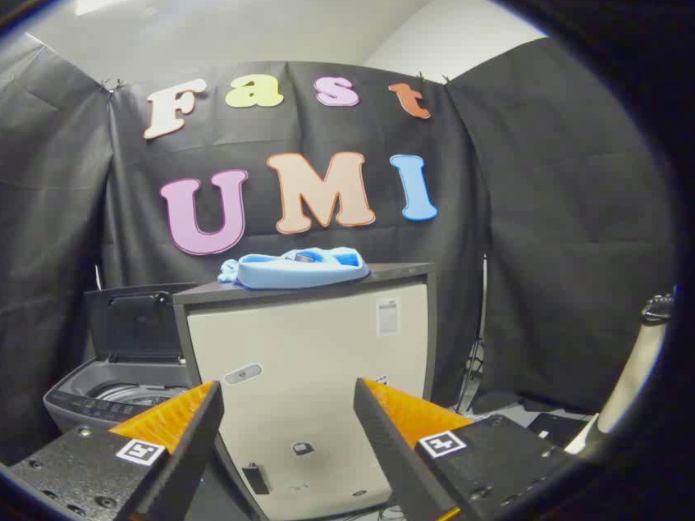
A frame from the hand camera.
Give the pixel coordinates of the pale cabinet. (304,378)
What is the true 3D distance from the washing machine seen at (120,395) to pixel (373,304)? 26.4 inches
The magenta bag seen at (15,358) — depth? No magenta bag in view, so I can't say.
